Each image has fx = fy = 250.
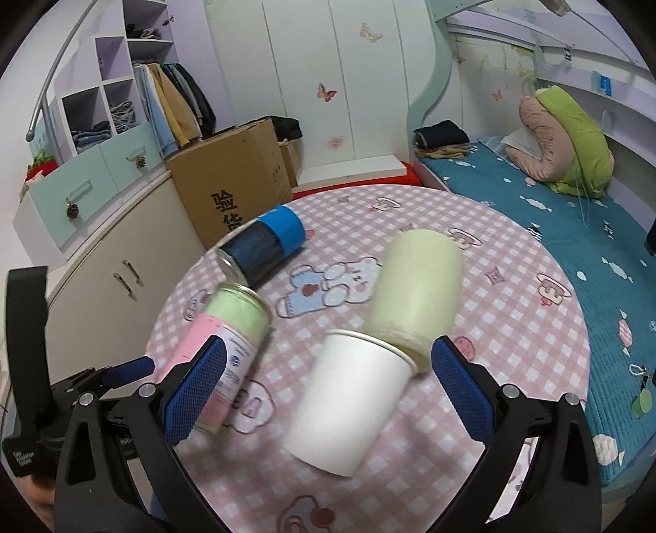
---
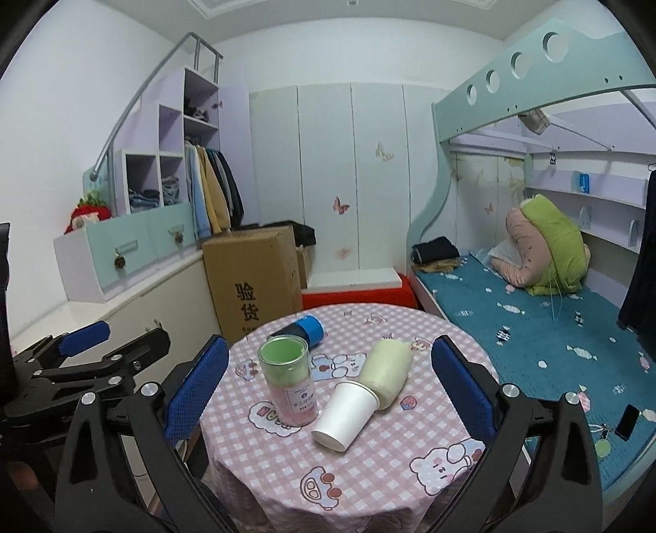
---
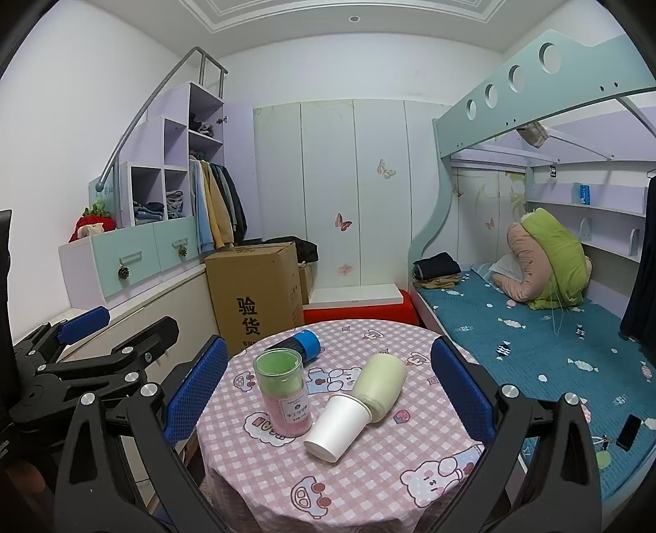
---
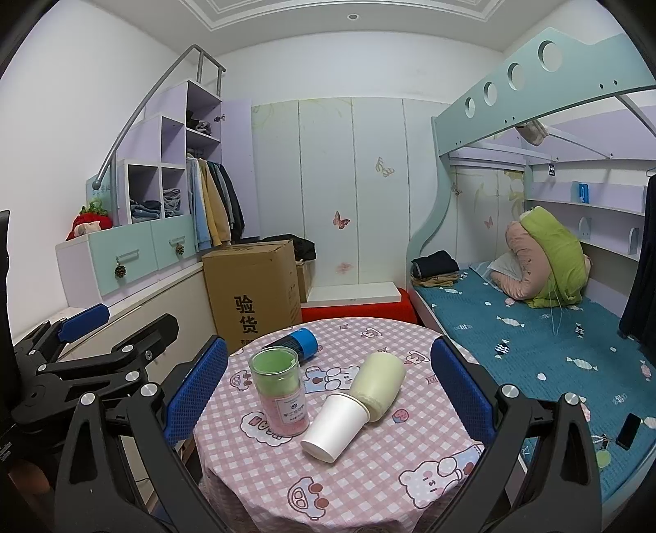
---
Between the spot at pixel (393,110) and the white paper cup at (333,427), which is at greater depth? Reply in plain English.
I think the spot at pixel (393,110).

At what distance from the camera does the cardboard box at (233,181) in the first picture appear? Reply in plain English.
94.4 centimetres or so.

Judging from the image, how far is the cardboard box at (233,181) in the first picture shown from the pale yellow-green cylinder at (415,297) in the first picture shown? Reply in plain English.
approx 96.7 centimetres

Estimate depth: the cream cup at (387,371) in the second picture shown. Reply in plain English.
34.4 centimetres or so.

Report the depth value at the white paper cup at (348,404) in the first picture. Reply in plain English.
It's 13.1 centimetres away.

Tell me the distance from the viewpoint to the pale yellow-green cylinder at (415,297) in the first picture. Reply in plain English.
Depth: 17.0 centimetres.

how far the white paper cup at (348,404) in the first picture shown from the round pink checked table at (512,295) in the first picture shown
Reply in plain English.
Looks like 21.1 centimetres.

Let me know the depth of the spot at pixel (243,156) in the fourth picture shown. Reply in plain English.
Somewhere near 164.4 centimetres.

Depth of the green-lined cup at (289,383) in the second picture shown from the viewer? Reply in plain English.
29.7 centimetres, roughly.

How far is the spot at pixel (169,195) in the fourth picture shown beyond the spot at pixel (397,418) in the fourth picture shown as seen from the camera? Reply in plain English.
The gap is 80.9 centimetres.

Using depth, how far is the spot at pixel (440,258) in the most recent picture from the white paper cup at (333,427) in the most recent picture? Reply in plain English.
About 156.3 centimetres.

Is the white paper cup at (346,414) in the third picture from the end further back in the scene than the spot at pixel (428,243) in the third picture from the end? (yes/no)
no

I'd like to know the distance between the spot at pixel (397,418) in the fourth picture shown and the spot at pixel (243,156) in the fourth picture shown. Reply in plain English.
Just about 182.3 centimetres.

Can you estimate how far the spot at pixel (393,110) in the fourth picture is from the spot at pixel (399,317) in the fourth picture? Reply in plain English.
148.9 centimetres

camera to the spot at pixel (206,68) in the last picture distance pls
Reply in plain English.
Approximately 152.0 centimetres.

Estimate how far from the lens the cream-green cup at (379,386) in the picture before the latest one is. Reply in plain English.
Around 34.2 centimetres.

